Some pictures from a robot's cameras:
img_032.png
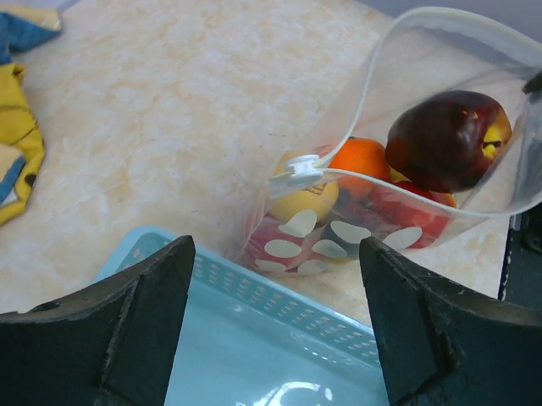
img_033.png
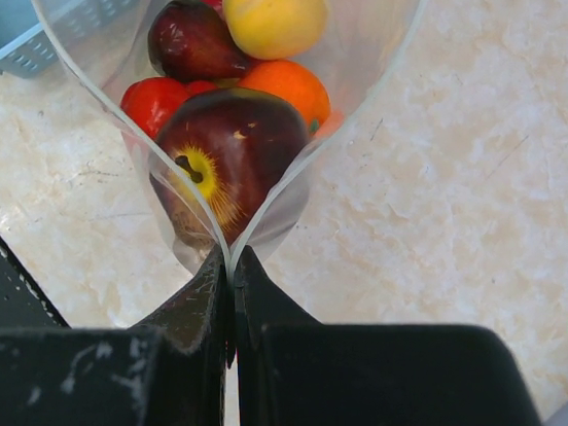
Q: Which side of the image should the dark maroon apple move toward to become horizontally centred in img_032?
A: Left.
